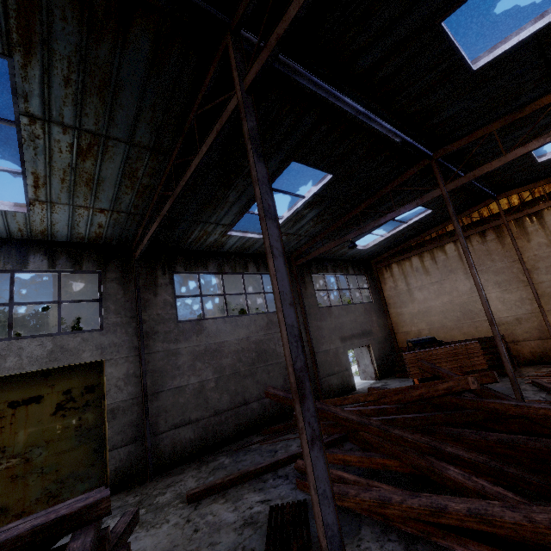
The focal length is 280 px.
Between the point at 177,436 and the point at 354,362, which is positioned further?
the point at 354,362

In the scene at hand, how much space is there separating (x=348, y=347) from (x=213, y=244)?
9.82m

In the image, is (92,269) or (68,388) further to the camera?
(92,269)

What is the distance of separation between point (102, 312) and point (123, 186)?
438 cm

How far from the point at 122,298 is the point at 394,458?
9.34m

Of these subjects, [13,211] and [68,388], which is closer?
[13,211]

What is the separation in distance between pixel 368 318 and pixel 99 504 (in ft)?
55.6

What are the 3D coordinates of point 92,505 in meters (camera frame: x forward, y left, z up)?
(3.44, 2.29, -2.88)

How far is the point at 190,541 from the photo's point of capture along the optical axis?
536 cm

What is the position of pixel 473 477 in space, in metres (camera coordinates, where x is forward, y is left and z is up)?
(4.41, -3.18, -3.23)

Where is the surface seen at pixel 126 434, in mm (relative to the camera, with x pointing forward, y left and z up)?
(8664, 4670, -4995)

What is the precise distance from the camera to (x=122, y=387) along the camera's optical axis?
8.95m

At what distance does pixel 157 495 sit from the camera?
7523 millimetres

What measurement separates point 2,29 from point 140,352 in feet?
26.9

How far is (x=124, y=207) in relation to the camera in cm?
838

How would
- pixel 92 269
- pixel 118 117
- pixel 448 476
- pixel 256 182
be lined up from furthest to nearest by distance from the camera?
pixel 92 269
pixel 118 117
pixel 448 476
pixel 256 182

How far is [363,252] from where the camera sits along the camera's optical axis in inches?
718

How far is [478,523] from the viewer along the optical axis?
3.73m

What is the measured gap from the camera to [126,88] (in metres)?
5.25

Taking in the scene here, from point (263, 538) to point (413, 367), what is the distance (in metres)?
7.95

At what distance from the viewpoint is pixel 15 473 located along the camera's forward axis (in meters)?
7.19

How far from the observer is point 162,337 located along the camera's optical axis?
33.2ft

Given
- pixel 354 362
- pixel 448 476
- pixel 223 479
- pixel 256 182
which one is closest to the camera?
pixel 256 182
